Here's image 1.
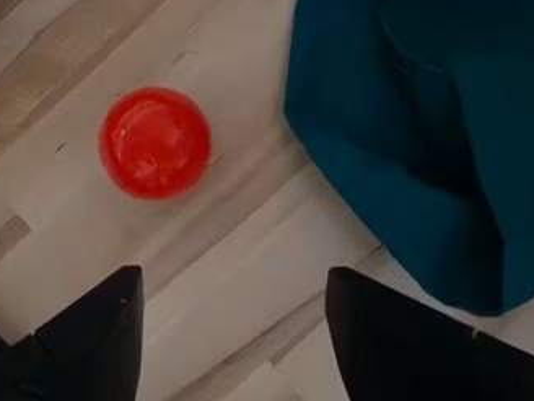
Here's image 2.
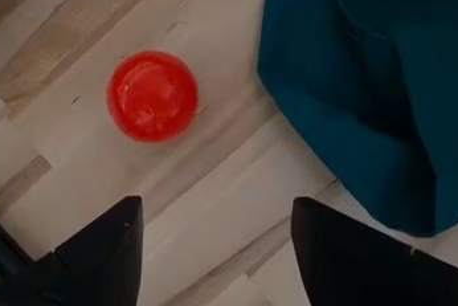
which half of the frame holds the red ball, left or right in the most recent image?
left

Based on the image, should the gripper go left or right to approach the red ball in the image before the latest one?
left

